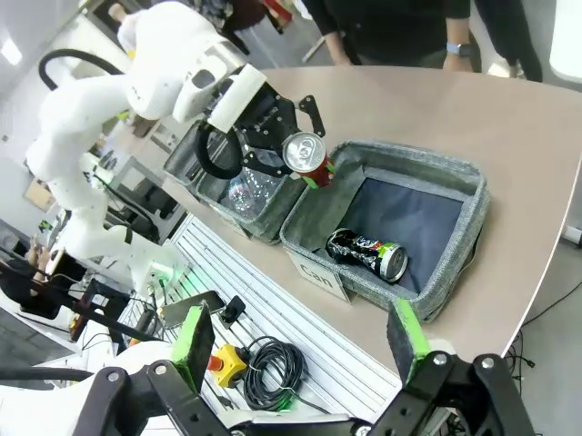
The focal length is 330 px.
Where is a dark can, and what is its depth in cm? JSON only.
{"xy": [385, 258], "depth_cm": 45.1}
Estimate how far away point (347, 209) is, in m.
0.600
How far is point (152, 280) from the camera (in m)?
1.053
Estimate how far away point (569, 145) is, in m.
0.392
